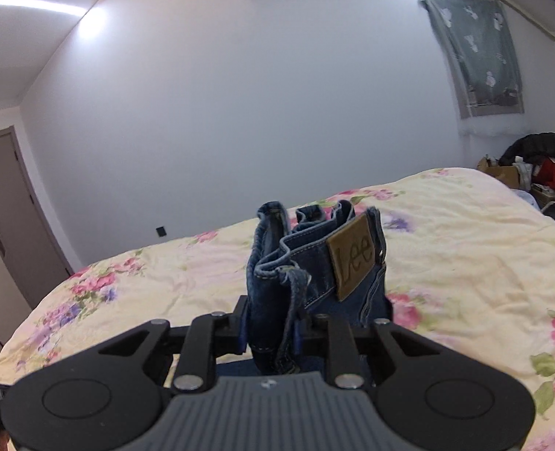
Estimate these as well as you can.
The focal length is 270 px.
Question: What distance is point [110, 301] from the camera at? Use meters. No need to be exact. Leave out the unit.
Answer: 0.68

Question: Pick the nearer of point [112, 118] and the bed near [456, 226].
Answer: bed near [456, 226]

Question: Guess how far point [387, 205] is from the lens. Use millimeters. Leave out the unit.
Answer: 676

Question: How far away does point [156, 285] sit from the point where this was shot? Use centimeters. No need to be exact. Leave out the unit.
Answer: 69

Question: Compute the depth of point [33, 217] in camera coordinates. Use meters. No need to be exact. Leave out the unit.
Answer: 2.03

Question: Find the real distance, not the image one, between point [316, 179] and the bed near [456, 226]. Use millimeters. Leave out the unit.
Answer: 1429

